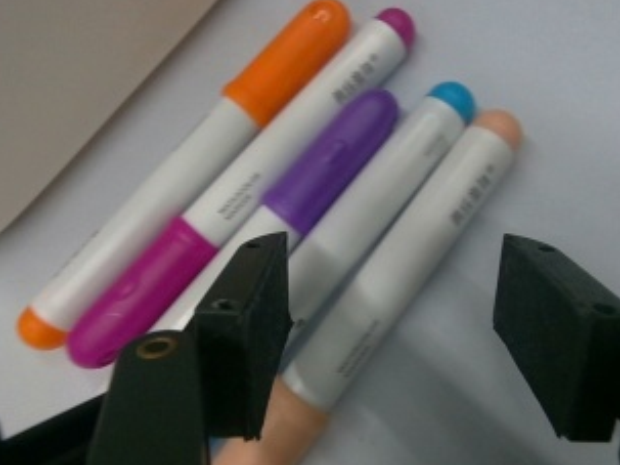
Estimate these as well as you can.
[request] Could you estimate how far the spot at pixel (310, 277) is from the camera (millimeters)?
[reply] 115mm
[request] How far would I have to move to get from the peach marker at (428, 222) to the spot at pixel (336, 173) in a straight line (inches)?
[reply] 1.1in
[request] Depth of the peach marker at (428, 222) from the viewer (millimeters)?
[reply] 112mm
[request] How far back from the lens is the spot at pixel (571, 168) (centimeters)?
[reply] 11.9cm
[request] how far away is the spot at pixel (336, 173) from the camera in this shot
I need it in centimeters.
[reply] 12.2cm
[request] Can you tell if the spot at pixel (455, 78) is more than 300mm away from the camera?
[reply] no
